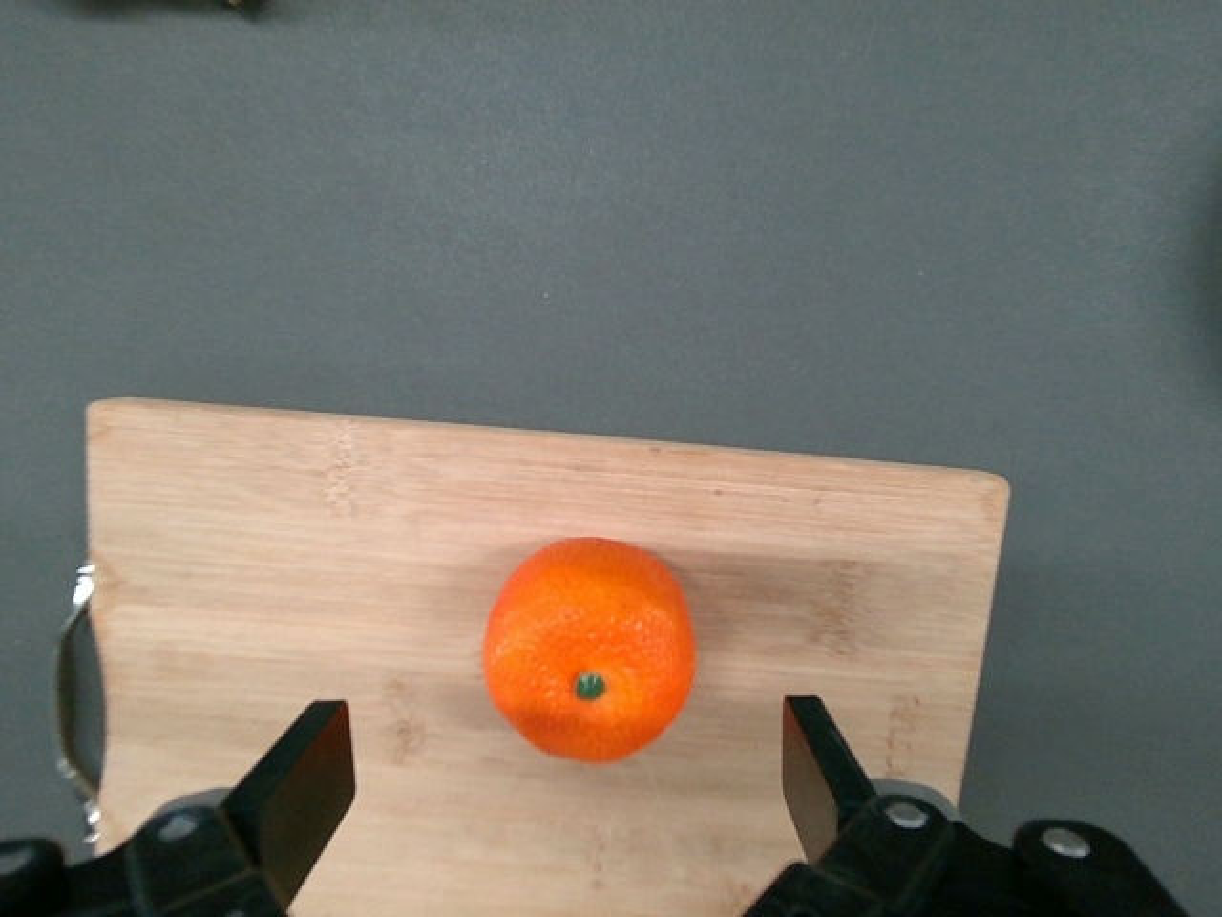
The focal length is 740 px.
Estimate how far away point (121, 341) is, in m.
0.27
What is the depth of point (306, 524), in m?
0.27
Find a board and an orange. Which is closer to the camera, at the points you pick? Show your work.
Board: at (291, 558), depth ≈ 27.0 cm
Orange: at (587, 639), depth ≈ 21.7 cm
Compare the depths: 21.7 < 27.0
Closer to the camera: orange
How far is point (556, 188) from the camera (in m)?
0.27
